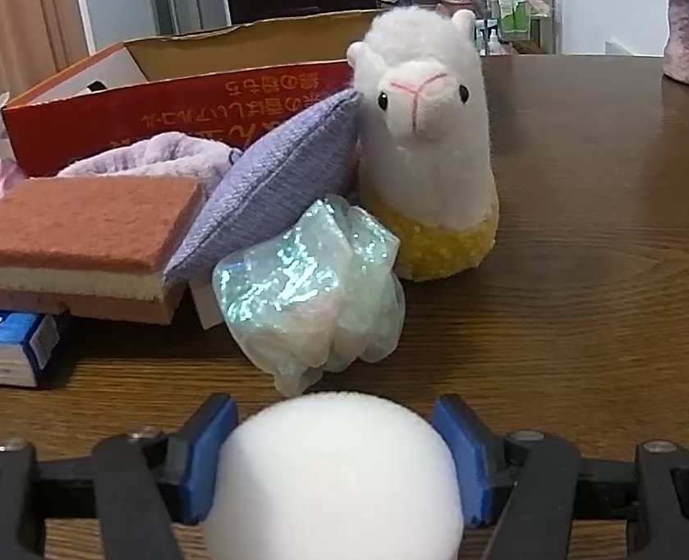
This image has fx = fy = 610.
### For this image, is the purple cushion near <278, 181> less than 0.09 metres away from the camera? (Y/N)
N

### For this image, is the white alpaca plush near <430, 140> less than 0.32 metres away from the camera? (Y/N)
Y

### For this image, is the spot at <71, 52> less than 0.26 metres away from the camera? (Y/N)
N

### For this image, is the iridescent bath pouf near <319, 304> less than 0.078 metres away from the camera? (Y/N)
N

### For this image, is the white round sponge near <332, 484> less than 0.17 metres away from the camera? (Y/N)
Y

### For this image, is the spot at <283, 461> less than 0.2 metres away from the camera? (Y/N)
Y

